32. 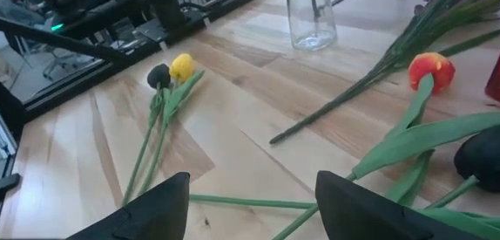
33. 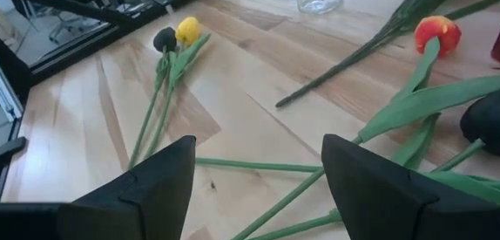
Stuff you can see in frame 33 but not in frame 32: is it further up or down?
down

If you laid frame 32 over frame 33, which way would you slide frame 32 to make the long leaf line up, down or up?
up

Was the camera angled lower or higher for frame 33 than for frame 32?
lower

